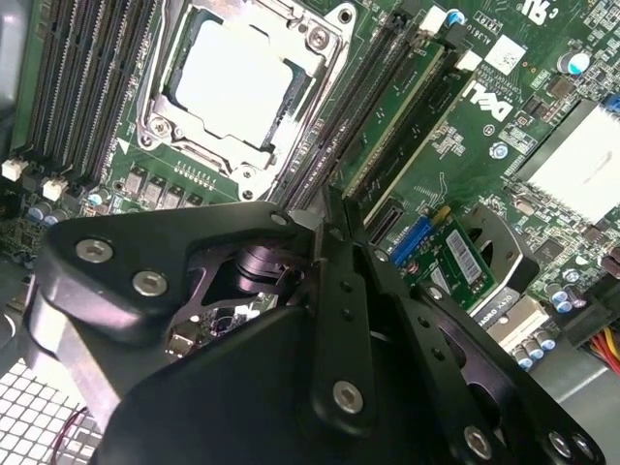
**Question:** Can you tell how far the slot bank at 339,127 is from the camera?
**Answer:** 0.179 m.

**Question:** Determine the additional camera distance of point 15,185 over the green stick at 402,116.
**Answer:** 0.032 m.

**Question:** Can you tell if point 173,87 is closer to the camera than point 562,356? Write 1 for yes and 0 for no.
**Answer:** 1

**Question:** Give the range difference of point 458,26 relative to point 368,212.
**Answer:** -0.030 m.

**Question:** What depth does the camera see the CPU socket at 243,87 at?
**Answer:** 0.168 m.

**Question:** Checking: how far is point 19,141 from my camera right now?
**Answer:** 0.191 m.

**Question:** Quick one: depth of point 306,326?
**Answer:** 0.084 m.

